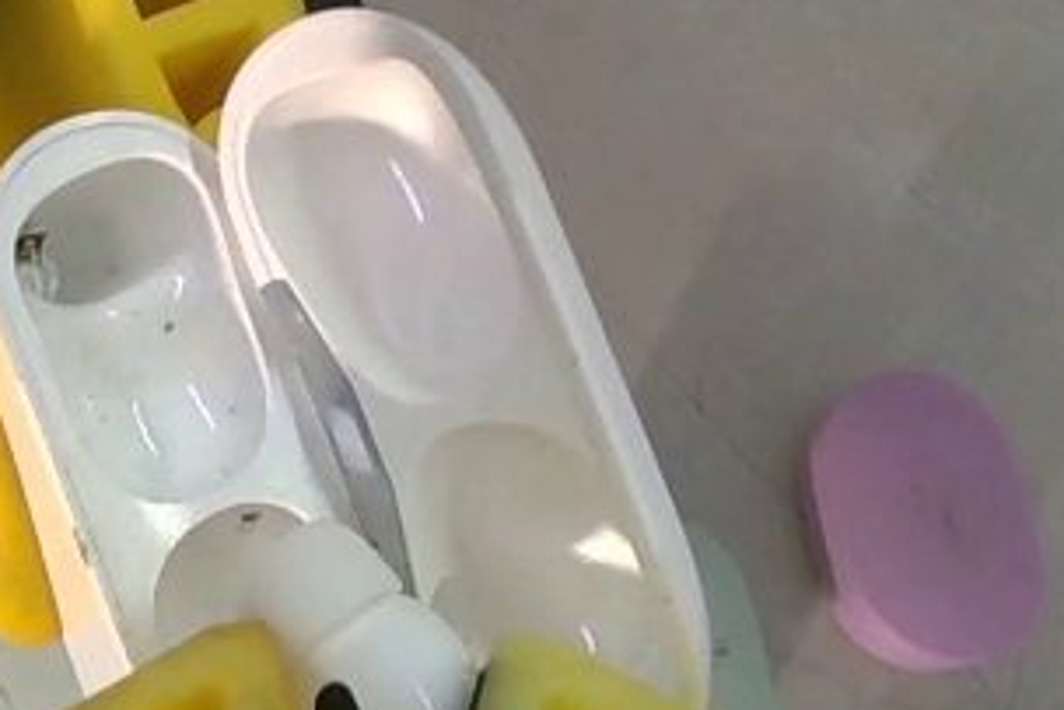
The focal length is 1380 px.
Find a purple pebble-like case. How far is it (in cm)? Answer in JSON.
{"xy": [929, 515], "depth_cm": 27.3}
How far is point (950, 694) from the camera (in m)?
0.283
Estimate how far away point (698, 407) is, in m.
0.308
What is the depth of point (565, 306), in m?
0.095
